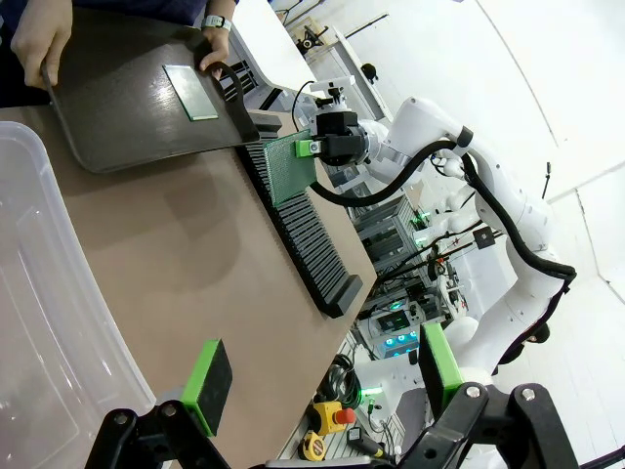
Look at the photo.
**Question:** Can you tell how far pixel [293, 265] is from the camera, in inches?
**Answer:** 29.0

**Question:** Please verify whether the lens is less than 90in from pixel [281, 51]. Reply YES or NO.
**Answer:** YES

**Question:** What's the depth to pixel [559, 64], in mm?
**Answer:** 3068

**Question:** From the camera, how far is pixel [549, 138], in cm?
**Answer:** 344.5

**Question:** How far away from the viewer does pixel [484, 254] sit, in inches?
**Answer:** 97.7

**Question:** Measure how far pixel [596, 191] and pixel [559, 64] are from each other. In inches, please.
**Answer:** 63.0

